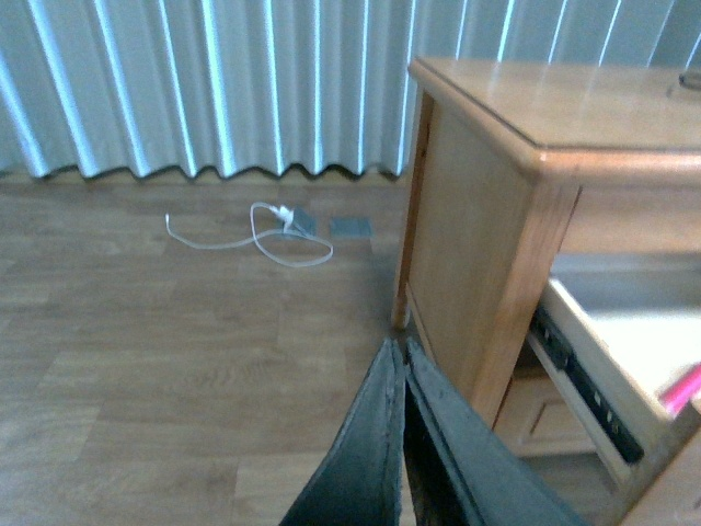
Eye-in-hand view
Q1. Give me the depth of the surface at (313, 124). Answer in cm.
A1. Somewhere near 142.2 centimeters.

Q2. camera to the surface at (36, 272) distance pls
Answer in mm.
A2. Somewhere near 1020 millimeters.

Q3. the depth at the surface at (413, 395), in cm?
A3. Around 8.0 centimeters.

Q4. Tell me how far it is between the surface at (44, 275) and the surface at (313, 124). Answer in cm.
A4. Roughly 87.3 centimeters in a straight line.

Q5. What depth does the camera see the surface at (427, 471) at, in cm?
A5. Estimated at 7.5 centimeters.

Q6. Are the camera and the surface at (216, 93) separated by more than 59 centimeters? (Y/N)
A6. Y

